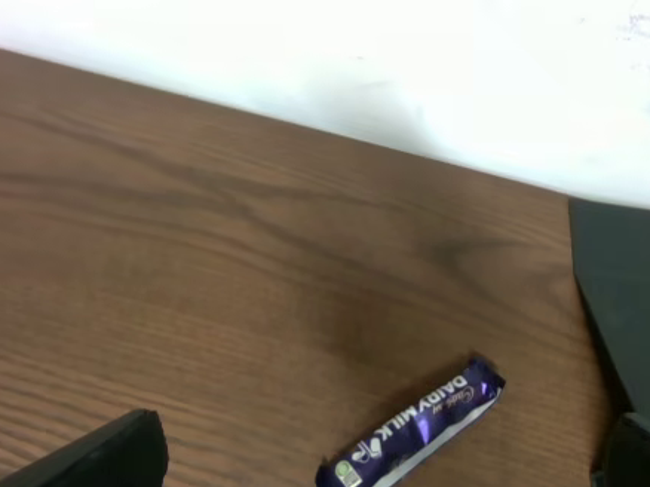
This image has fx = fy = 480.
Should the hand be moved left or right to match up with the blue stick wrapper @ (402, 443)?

Right, that's it.

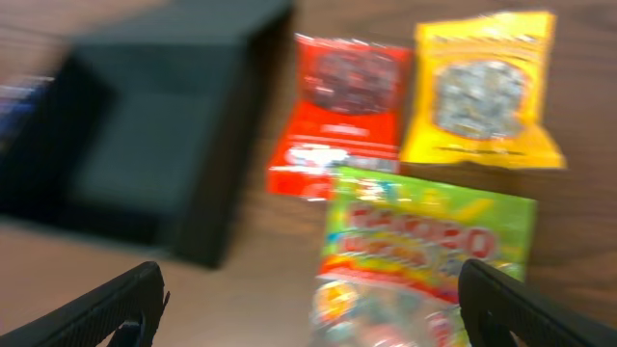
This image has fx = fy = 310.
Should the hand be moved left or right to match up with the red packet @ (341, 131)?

Right, that's it.

